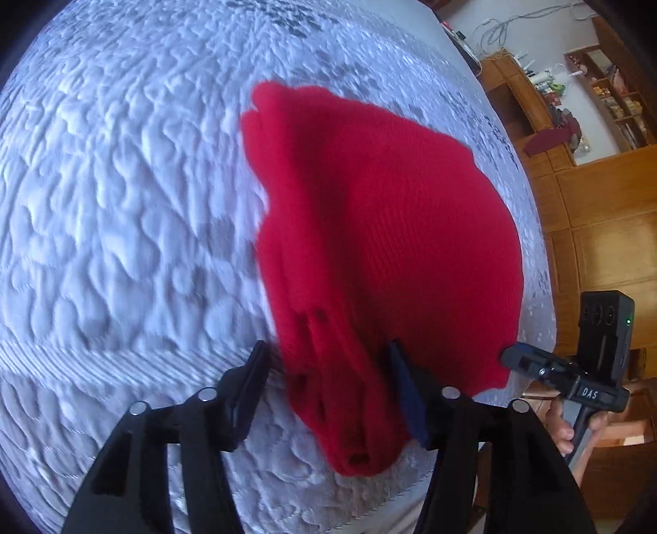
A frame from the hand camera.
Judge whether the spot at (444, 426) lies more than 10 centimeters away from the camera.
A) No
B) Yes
A) No
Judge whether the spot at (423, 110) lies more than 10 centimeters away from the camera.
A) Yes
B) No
A) Yes
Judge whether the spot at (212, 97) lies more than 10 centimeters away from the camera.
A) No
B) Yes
B) Yes
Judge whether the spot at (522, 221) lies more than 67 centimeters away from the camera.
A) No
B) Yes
A) No
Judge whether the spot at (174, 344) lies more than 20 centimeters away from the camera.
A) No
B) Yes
A) No
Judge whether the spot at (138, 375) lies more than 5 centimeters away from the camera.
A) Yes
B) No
A) Yes
